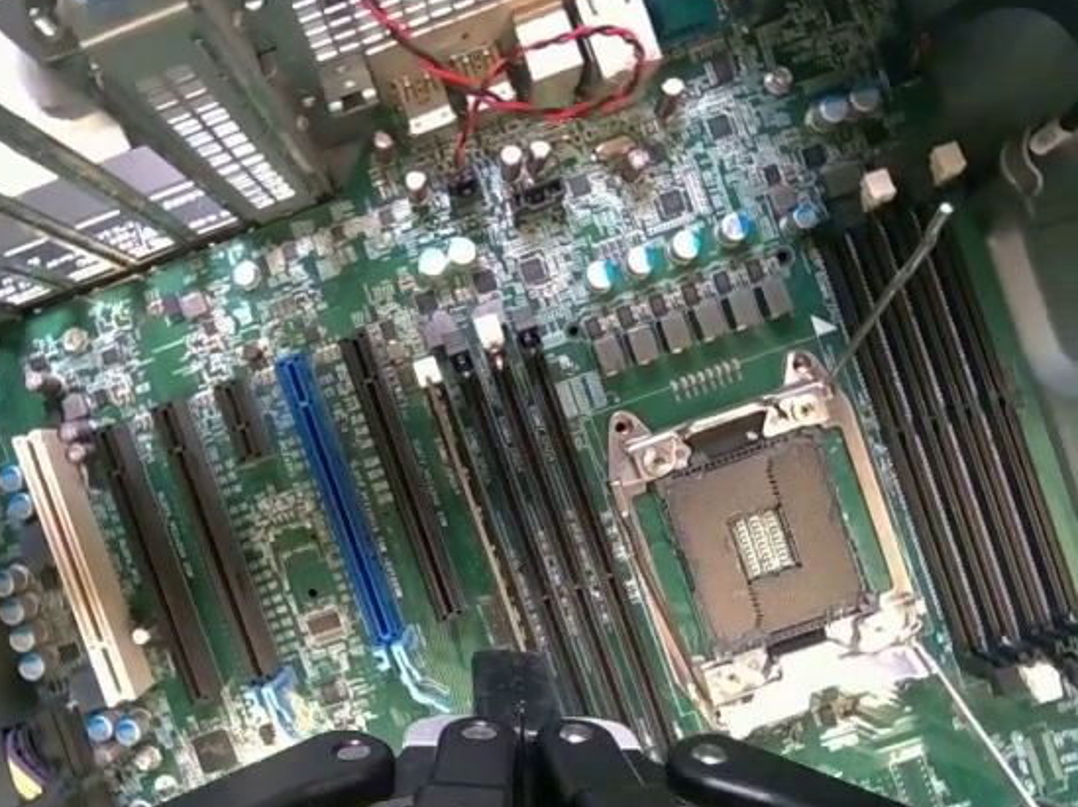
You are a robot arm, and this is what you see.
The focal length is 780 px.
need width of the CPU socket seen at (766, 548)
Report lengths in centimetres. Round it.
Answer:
around 8 centimetres
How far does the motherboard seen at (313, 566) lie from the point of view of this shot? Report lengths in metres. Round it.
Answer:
around 0.24 metres
